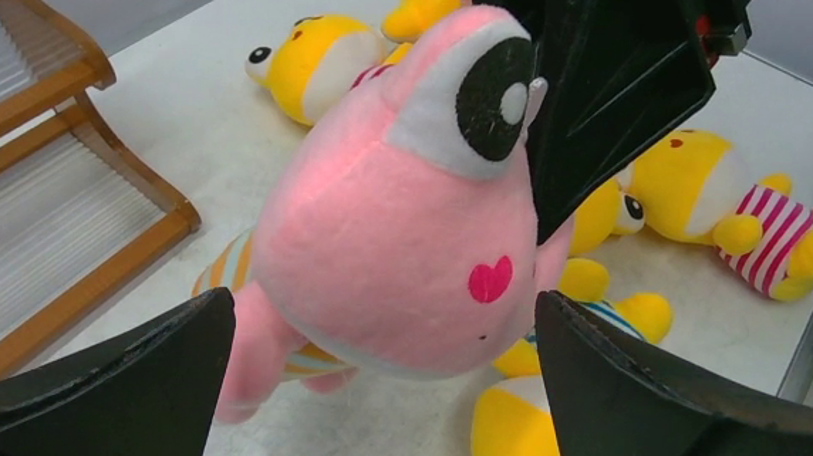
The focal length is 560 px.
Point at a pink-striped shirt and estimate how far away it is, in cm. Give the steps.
Pixel: (785, 219)
Endpoints: (739, 274), (789, 199)
Size in the image = √((789 - 739)² + (274 - 199)²) = 90 px
Actual size ≈ 7.2 cm
Depth = focal length × actual size / size in the image = 560 × 7.2 / 90 = 44.8 cm
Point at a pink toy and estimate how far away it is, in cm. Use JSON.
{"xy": [397, 257], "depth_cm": 13.8}
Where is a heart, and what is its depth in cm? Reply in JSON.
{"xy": [488, 283], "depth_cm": 15.0}
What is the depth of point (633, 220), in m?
0.464
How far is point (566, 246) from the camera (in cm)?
20.3
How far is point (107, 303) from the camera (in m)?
0.440
